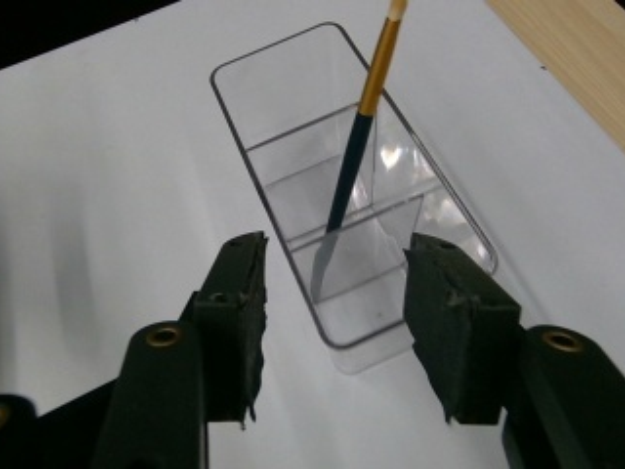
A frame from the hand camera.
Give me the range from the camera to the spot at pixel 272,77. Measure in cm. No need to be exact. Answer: 19
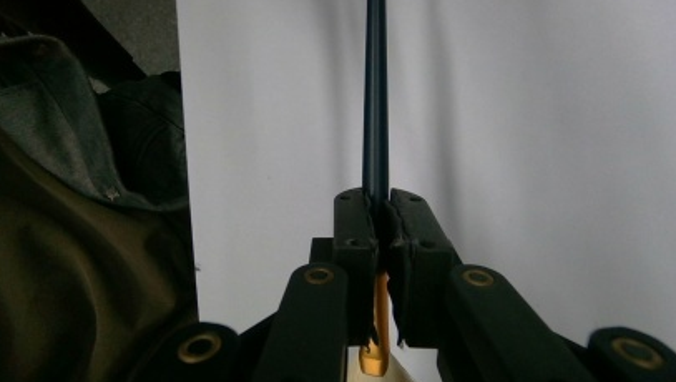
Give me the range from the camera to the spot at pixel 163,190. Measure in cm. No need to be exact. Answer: 27
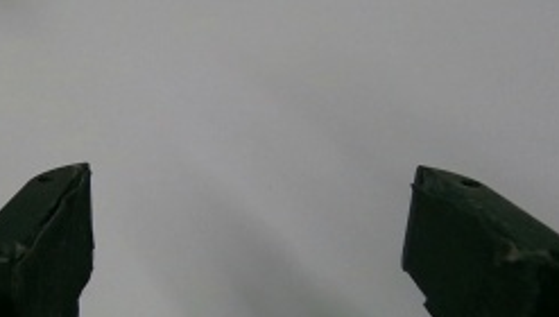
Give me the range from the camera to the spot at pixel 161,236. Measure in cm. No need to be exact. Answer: 18
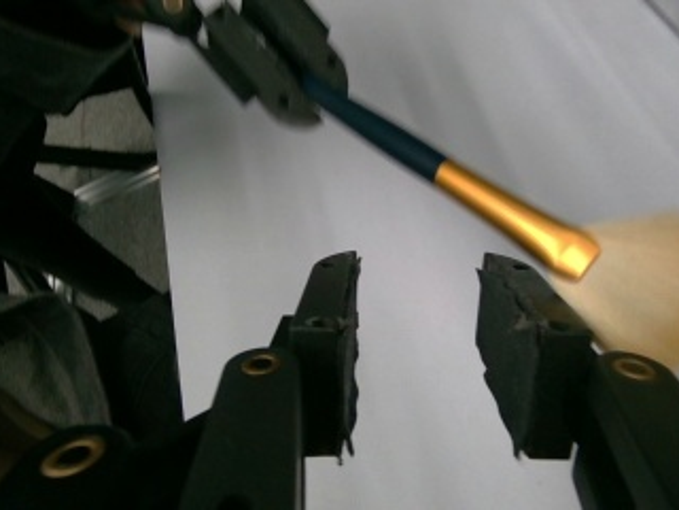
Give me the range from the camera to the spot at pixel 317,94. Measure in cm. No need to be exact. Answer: 13
